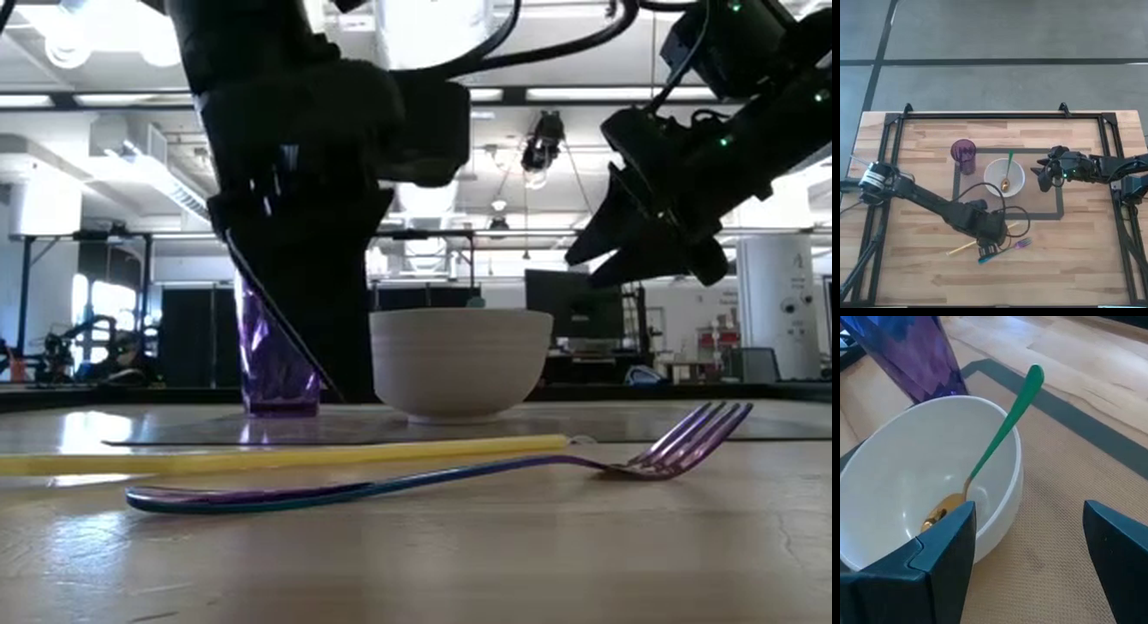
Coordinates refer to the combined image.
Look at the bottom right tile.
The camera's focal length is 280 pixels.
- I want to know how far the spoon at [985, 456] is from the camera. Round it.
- 21 centimeters
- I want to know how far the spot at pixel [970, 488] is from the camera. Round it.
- 25 centimeters
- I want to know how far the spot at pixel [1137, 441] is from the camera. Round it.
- 24 centimeters
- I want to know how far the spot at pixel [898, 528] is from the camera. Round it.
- 24 centimeters
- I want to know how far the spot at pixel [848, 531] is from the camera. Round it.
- 20 centimeters
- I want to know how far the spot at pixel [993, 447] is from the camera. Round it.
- 20 centimeters
